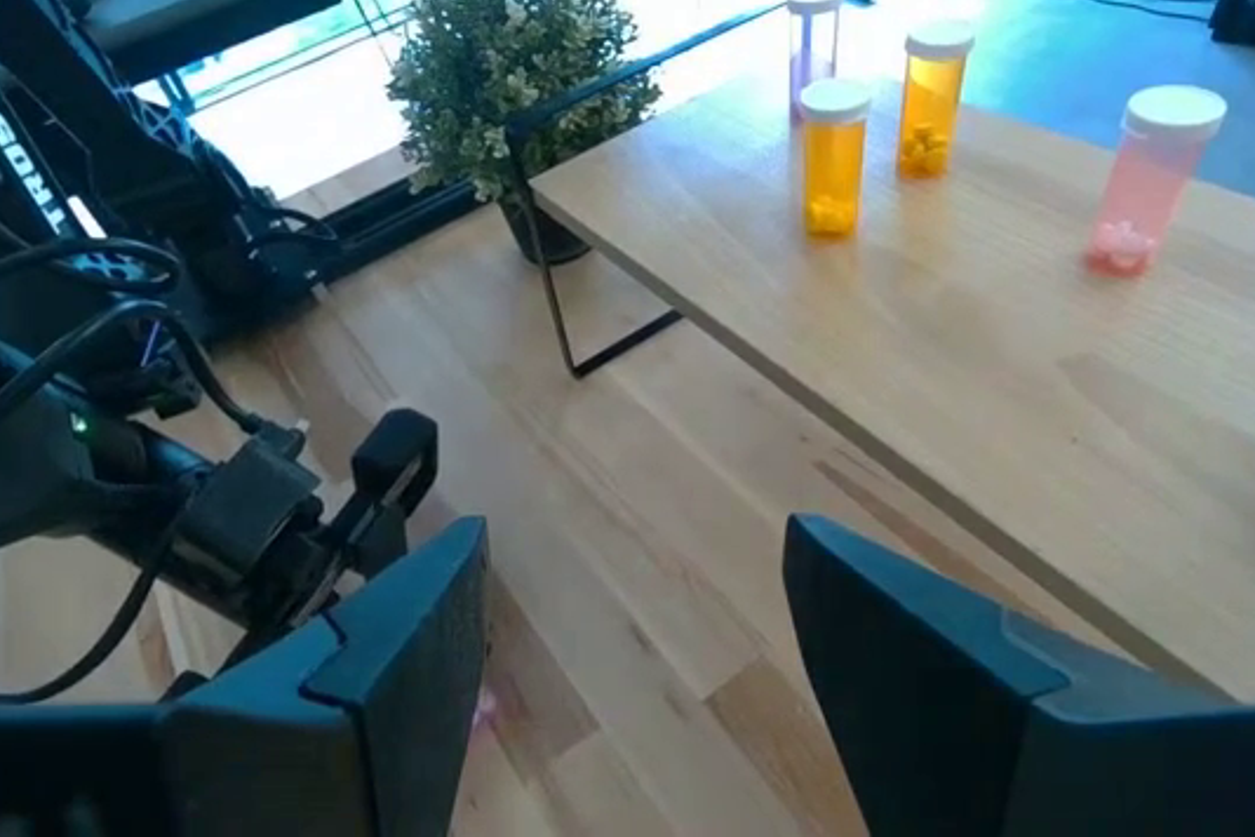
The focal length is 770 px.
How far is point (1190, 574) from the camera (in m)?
0.205
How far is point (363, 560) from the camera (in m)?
0.345
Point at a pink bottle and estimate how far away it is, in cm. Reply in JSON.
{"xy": [1176, 111], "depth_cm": 24.3}
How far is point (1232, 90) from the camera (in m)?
2.011
